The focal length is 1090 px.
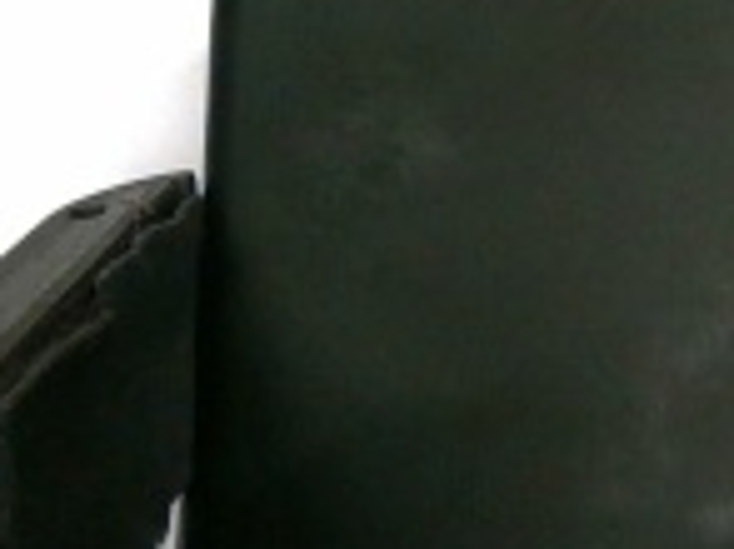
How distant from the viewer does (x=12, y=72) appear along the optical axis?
0.611 feet

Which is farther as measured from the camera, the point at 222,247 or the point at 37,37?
the point at 37,37

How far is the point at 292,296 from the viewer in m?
0.101

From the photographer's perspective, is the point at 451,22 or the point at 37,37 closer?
the point at 451,22

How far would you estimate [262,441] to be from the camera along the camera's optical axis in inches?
3.92

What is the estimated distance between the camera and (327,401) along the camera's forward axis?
98 mm

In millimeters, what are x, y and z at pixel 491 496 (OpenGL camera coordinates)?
(11, -19, -94)

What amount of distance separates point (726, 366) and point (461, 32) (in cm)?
3.9

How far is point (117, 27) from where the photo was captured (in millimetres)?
185

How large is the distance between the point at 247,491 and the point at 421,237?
0.027m

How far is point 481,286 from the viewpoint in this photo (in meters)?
0.097

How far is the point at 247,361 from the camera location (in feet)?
0.331

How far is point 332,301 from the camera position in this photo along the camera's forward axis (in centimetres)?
10.0

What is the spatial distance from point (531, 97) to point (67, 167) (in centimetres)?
10.2

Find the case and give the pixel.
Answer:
(616, 227)

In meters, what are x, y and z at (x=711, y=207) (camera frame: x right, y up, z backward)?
(0.031, 0.006, -0.093)
